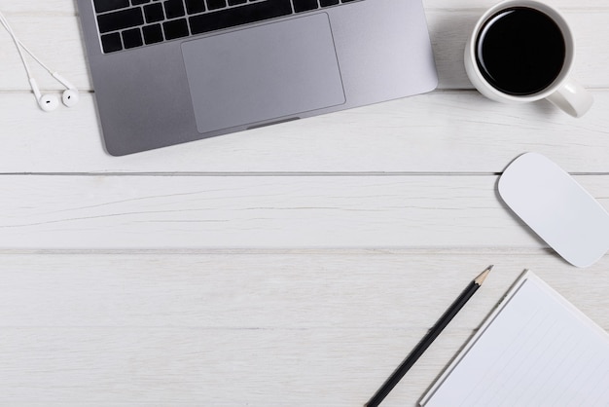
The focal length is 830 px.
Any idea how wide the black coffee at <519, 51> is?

Around 7.4 centimeters, I'd say.

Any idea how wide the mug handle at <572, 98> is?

Around 3.3 centimeters, I'd say.

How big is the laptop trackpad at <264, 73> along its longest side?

I'd guess 13.0 centimeters.

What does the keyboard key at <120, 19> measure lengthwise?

It's about 4.0 centimeters long.

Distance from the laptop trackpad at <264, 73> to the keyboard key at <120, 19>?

approx 13.2 centimeters

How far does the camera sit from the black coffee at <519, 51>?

Close to 70.5 centimeters.

